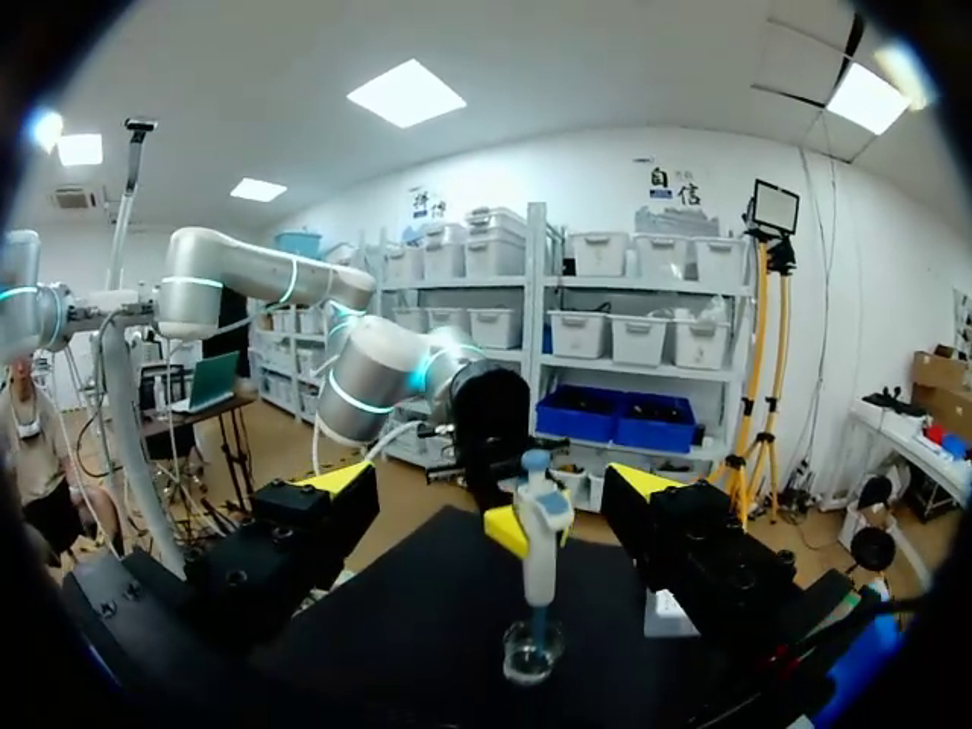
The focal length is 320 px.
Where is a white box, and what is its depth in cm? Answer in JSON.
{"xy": [579, 330], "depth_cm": 154.2}
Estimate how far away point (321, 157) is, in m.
2.262
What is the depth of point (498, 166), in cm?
226.5
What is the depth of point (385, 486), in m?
1.977
